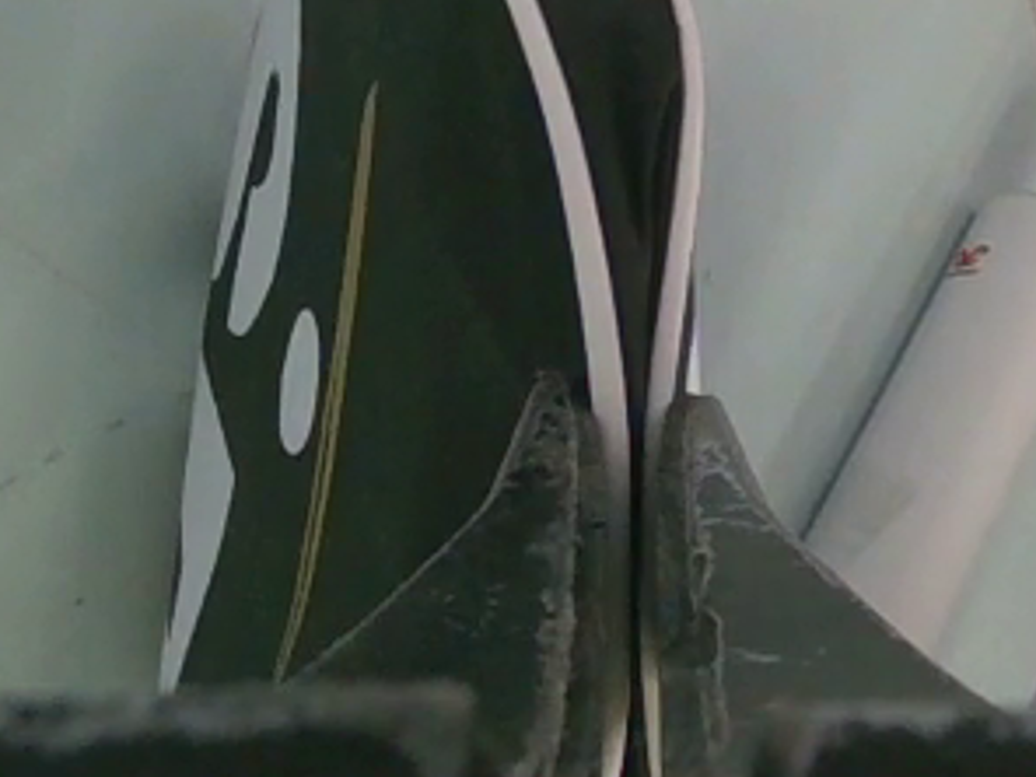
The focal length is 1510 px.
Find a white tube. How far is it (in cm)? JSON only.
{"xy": [929, 477], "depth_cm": 60.3}
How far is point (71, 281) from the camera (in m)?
0.30
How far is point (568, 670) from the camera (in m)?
0.08
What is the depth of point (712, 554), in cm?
9.8
